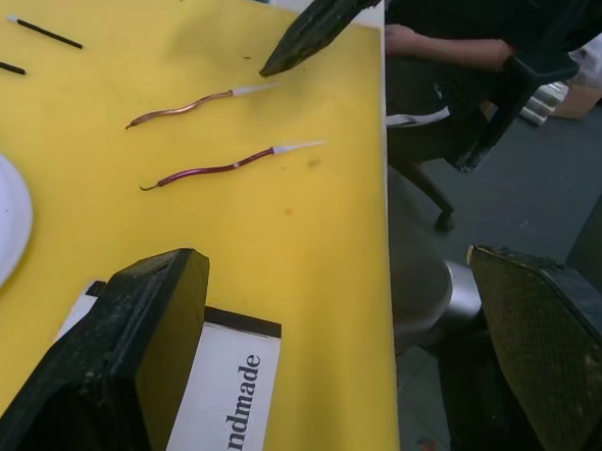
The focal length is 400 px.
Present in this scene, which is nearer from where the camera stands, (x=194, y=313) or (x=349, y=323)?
(x=194, y=313)

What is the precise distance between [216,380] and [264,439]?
0.097 feet

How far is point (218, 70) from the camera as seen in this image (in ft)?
0.98

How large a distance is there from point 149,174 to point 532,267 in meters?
0.20

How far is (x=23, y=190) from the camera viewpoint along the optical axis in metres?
0.19

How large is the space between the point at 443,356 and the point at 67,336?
36.5 cm

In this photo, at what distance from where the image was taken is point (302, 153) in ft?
0.87

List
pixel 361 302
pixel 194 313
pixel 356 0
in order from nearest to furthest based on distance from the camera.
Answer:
1. pixel 194 313
2. pixel 361 302
3. pixel 356 0

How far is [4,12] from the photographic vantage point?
284mm

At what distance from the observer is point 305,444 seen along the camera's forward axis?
16.1 centimetres

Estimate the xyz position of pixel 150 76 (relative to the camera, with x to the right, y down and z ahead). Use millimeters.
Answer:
(-103, -103, 276)

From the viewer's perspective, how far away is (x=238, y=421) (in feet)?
0.51

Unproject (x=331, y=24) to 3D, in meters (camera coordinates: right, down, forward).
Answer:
(0.019, -0.131, 0.263)

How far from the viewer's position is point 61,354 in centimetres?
6.0

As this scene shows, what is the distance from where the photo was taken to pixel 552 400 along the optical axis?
6.9 cm

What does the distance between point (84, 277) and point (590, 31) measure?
3.381ft

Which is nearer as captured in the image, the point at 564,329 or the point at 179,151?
the point at 564,329

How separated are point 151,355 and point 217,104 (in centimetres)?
23.8

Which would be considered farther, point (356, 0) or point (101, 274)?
point (356, 0)

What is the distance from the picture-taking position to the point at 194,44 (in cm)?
31.3

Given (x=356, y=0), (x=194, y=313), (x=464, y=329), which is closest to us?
(x=194, y=313)

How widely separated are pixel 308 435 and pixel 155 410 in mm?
116

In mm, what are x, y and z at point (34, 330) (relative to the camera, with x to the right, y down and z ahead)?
(-109, 43, 163)
